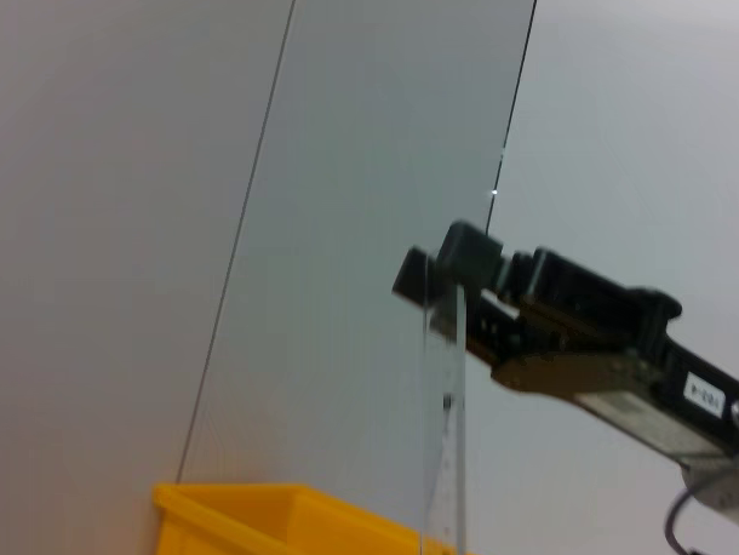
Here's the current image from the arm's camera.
- depth reading for the spot at pixel [130, 362] (m): 0.443
- the spot at pixel [686, 103] range from camera (m): 0.769
- more distant of the spot at pixel [224, 64] / the spot at pixel [56, 115]: spot at pixel [224, 64]
- 3D dist the spot at pixel [45, 61] to the spot at pixel [241, 39] (m): 0.145
- closer: the spot at pixel [248, 133] or the spot at pixel [45, 61]: spot at pixel [45, 61]
- the spot at pixel [224, 64] ↔ the spot at pixel [130, 362] distance (m): 0.198
- viewer distance to the spot at pixel [241, 39] (m): 0.487
- 3D dist the spot at pixel [248, 133] to the spot at pixel [56, 115] (m): 0.143
